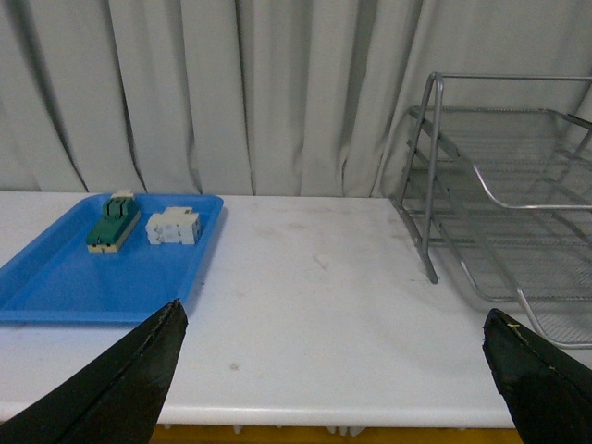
**does the camera sit more than 26 cm from the blue tray @ 55,277
(yes/no)**
Yes

**Give a pixel on the white block, and its distance along the optical axis in cm.**
173,227, 57.9 cm

**Checking: how far is point 555,150 from my camera right now?**
Roughly 65.5 cm

